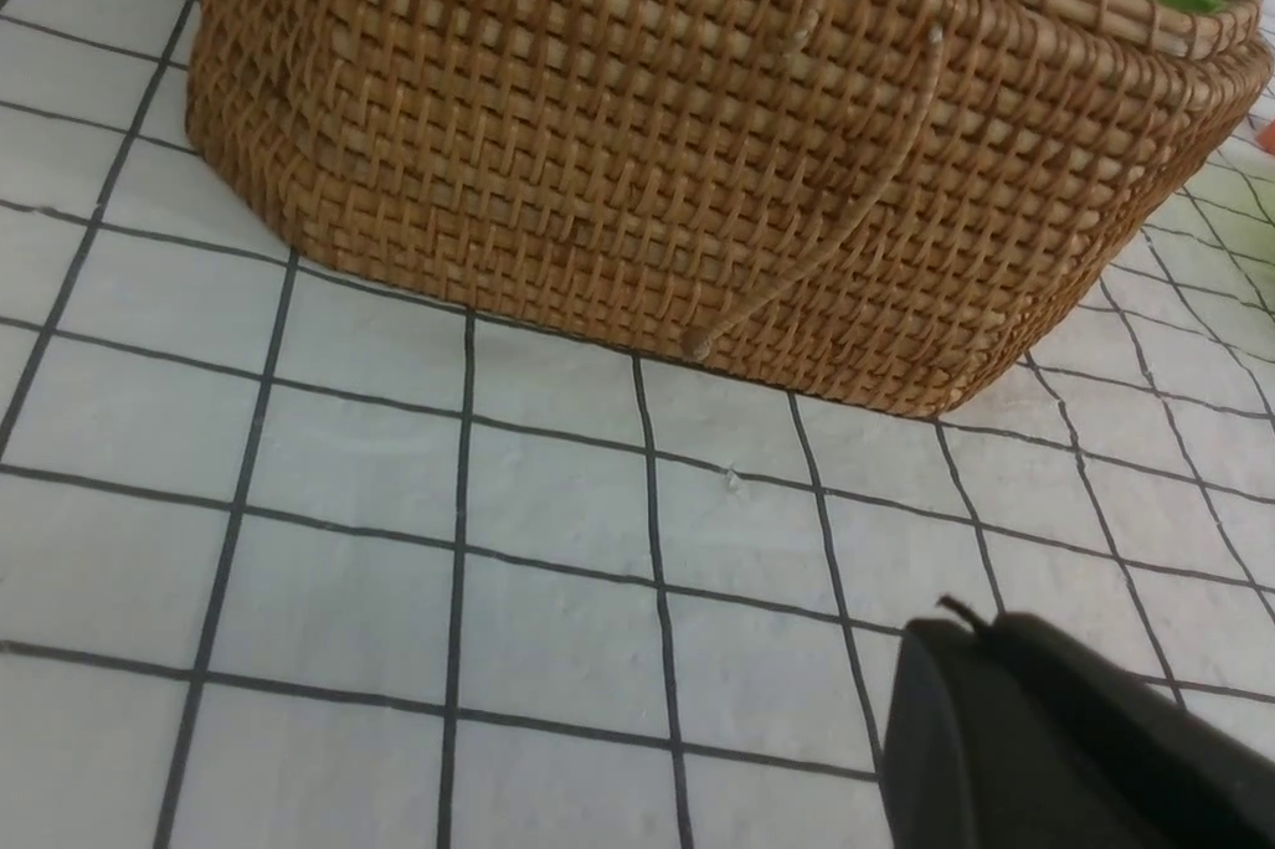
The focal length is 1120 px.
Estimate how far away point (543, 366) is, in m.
0.301
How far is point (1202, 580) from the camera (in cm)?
33.3
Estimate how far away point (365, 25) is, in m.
0.245
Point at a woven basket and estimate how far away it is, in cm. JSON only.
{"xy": [679, 168], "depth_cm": 26.2}
